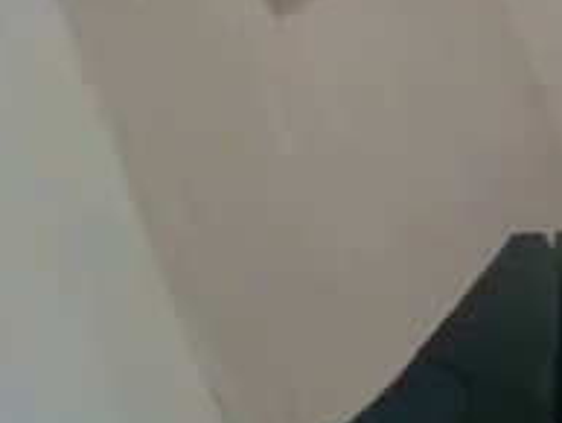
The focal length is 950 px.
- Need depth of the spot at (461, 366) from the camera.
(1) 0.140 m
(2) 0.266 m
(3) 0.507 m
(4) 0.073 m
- 4
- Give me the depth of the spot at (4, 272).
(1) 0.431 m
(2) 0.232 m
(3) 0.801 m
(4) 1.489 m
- 2
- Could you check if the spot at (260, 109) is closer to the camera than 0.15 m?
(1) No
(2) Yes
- 1
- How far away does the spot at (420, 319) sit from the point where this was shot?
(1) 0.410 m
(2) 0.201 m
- 2
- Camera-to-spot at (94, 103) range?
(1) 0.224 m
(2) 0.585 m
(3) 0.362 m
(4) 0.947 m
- 1
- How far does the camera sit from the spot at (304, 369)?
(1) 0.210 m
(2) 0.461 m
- 1
